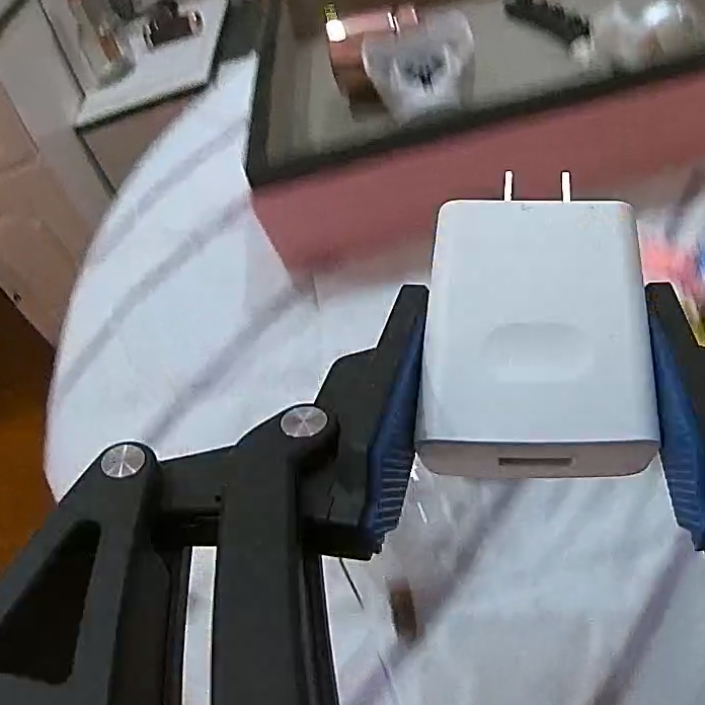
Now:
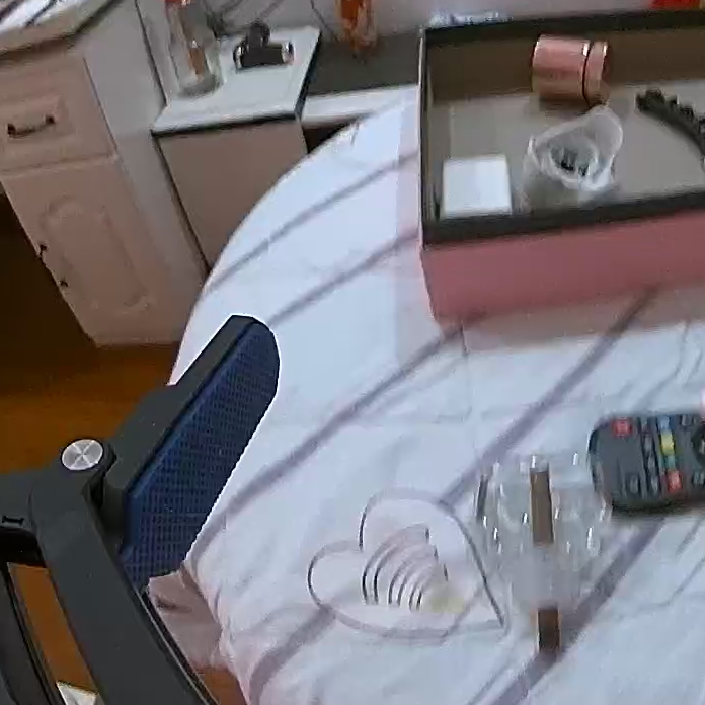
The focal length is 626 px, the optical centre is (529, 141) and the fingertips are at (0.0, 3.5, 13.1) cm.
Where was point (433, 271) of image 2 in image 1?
[269, 219]
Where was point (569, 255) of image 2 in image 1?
[418, 180]
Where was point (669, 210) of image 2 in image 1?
[523, 114]
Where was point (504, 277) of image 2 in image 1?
[348, 214]
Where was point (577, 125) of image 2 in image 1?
[426, 36]
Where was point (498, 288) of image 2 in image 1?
[343, 227]
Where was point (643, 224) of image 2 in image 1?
[497, 134]
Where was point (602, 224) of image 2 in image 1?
[447, 140]
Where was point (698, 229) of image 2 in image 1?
[560, 132]
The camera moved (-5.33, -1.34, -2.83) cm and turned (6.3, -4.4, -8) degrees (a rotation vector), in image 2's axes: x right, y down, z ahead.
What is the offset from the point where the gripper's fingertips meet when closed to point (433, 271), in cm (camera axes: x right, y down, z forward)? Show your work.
Same point in image 1: (269, 219)
Lens distortion: too large to triangulate
Estimated depth: about 28.2 cm
Right of the camera: about -4.5 cm
Down from the camera: about 6.0 cm
From the fingertips = (right, down, depth) - fingertips = (-4.5, 6.0, 28.2) - (0.0, 3.5, 13.1) = (-4.5, 2.5, 15.1) cm
Is that point where the fingertips would close? no
